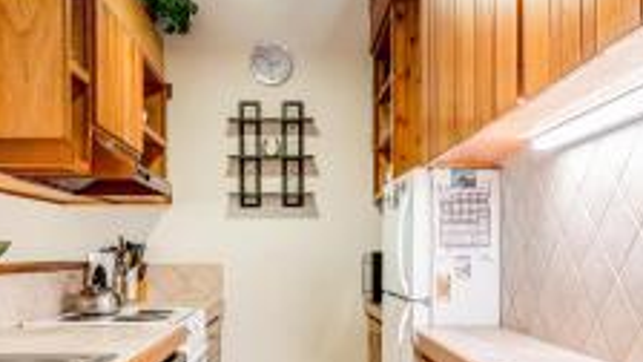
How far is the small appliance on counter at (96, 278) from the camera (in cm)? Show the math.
Opposite edges: (99, 249), (99, 316)
Real span ≈ 31.5 cm
Span in pixels = 316 - 249 = 67 px
Focal length ≈ 740 px
Distance = focal length * real span / span in pixels = 740 * 31.5 / 67 = 347.9 cm
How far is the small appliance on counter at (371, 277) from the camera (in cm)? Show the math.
Opposite edges: (373, 250), (373, 304)
Real span ≈ 28.4 cm
Span in pixels = 304 - 250 = 54 px
Distance = focal length * real span / span in pixels = 740 * 28.4 / 54 = 389.2 cm
